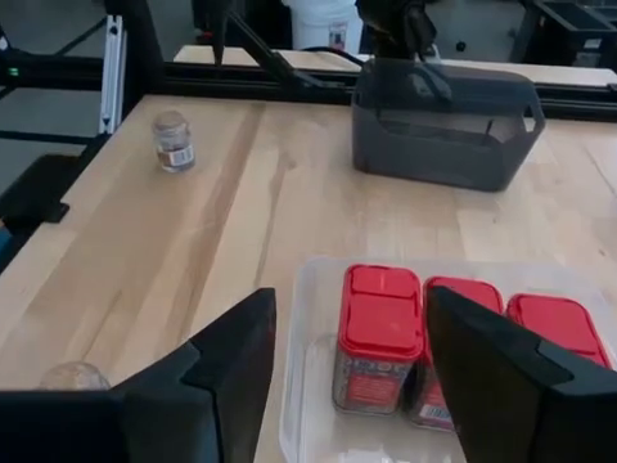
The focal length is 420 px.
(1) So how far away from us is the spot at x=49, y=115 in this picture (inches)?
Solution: About 87.8 inches
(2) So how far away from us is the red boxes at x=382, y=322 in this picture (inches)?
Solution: About 9.4 inches
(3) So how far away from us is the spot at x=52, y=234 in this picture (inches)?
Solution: About 16.0 inches
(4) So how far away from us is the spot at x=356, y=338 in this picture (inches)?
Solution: About 9.0 inches
